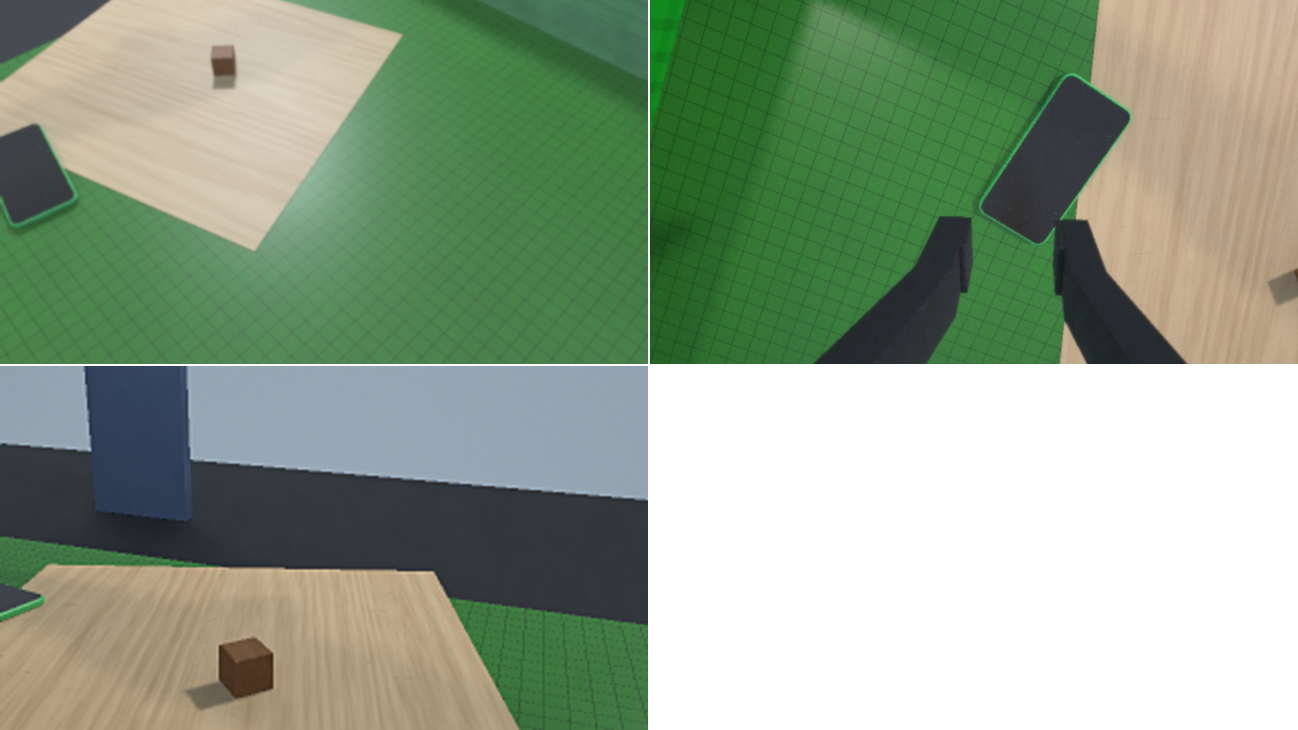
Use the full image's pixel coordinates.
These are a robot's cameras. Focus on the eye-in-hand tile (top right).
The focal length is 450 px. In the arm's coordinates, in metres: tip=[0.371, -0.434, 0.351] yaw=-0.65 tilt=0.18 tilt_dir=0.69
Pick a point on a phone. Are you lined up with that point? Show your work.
Phone: pixel (1055, 159)
Going straight down, the gripper lands at: (1009, 109)
Gap right in the image: about 0.043 m
Gap up in the image: about -0.043 m
Image right, in the arm's axes = (cos(yaw), sin(yaw)) = (cos(-0.65), sin(-0.65)) = (0.796, -0.605)
Image up, in the arm's axes = (-sin(yaw), cos(yaw)) = (0.605, 0.796)
Move = gap right * image right + gap up * image up = 0.043 * (0.796, -0.605) + (-0.043) * (0.605, 0.796) = (0.008, -0.060) m
Target = tip + move = (0.371, -0.434) + (0.008, -0.060) = (0.379, -0.494) m
Distance to move = sqrt(0.008^2 + (-0.060)^2) = 0.061 m
Lined up (within 0.02 m)? 0.061 >= 0.02, so no
